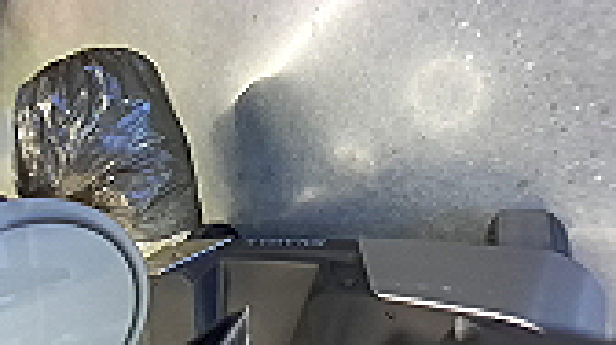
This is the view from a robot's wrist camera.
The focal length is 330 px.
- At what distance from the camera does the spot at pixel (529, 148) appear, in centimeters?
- Approximately 44.0 cm.
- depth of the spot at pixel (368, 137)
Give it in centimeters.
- Estimated at 56.5 cm.
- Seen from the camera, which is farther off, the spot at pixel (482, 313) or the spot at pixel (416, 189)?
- The spot at pixel (416, 189), by depth.
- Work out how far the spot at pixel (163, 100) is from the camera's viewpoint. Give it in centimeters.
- Somewhere near 51.6 cm.
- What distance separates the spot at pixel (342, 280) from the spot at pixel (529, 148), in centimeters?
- About 31.2 cm, straight-line.
